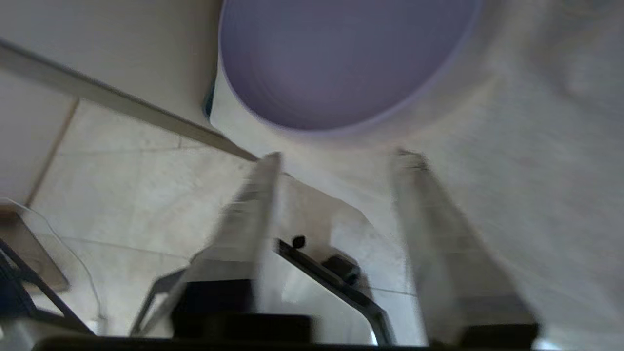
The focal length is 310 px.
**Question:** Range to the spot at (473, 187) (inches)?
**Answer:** 7.1 in.

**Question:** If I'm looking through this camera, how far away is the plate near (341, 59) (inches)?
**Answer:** Roughly 9.2 in from the viewpoint.

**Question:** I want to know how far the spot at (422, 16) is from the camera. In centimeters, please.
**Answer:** About 20.7 cm from the camera.

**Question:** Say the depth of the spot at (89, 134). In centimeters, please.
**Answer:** Roughly 132.4 cm.

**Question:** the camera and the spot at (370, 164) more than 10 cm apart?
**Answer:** yes

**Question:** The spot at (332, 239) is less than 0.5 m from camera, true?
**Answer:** no

